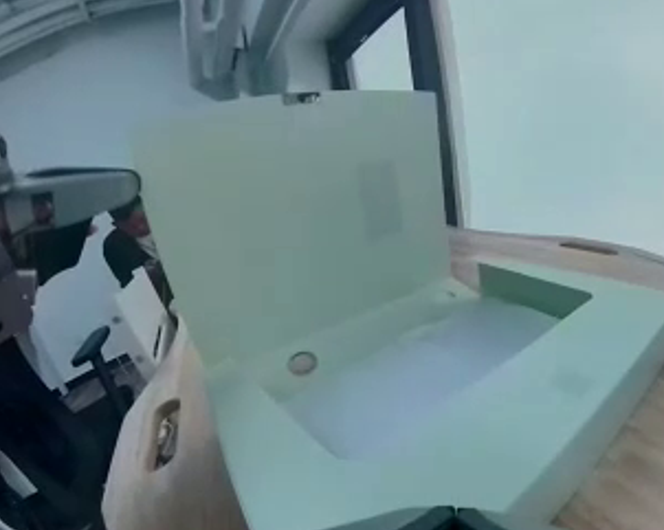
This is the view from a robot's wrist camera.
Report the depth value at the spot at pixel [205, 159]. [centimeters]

31.6 cm

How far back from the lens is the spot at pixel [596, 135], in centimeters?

69.3 cm

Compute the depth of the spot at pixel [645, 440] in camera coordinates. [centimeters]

11.8 cm

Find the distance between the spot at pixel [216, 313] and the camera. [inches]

13.5 in

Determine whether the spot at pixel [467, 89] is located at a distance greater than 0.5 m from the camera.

yes

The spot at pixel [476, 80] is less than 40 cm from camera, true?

no

